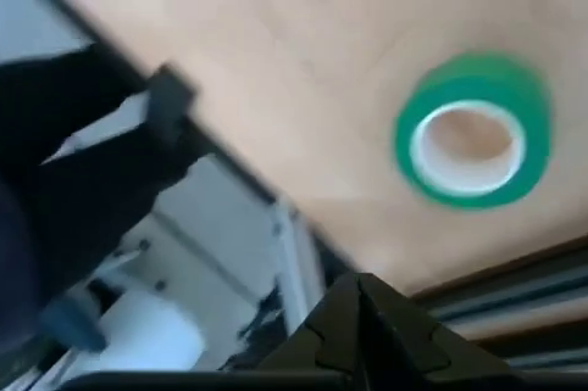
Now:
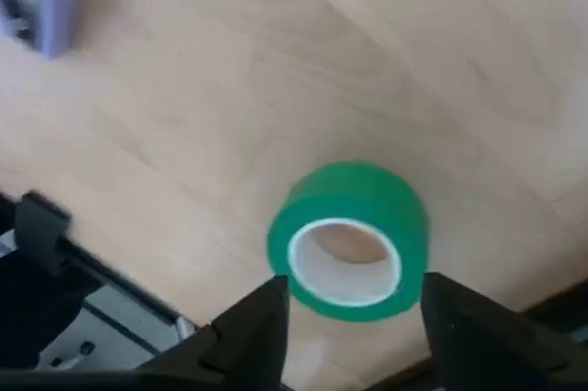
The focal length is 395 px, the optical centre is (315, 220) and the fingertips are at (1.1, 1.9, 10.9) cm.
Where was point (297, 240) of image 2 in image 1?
[422, 125]
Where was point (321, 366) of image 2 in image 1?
[400, 259]
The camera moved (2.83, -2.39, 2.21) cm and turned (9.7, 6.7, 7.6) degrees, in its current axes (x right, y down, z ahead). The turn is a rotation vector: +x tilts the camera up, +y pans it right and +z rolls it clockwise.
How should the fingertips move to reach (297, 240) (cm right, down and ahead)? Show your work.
Same point in image 1: (422, 125)
Lens distortion: small
With the camera's turn undone = (422, 125) rotated by (-9.7, -6.7, -7.6) degrees = (363, 185)
Parallax in x = 363 - 297 = 66 px
Pixels from centre = 363 - 315 = 48 px
Depth = (focal length · move right - pixels from centre · move ahead) / parallax = (395 · 2.83 - 48 · 2.21) / 66 = (1117.85 - 106.08) / 66 = 1011.77 / 66 = 15.3 cm
Right of the camera = (x - centre x) · depth / focal length = (297 - 315) · 15.3 / 395 = -0.7 cm
Down from the camera = (y - centre y) · depth / focal length = (240 - 220) · 15.3 / 395 = 0.8 cm
From the fingertips = (right, down, depth) - fingertips = (-0.7, 0.8, 15.3) - (1.1, 1.9, 10.9) = (-1.8, -1.1, 4.4) cm
Between the fingers? no
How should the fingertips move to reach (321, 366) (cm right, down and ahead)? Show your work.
Same point in image 1: (400, 259)
Lens distortion: small
With the camera's turn undone = (400, 259) rotated by (-9.7, -6.7, -7.6) degrees = (363, 318)
Parallax in y = 318 - 366 = -48 px
Pixels from centre = 318 - 220 = 98 px
Depth = (focal length · move down - pixels from centre · move ahead) / parallax = (395 · (-2.39) - 98 · 2.21) / (-48) = (-944.05 - 216.58) / (-48) = -1160.63 / (-48) = 24.2 cm
Right of the camera = (x - centre x) · depth / focal length = (321 - 315) · 24.2 / 395 = 0.4 cm
Down from the camera = (y - centre y) · depth / focal length = (366 - 220) · 24.2 / 395 = 8.9 cm
From the fingertips = (right, down, depth) - fingertips = (0.4, 8.9, 24.2) - (1.1, 1.9, 10.9) = (-0.7, 7.0, 13.3) cm
Between the fingers? no
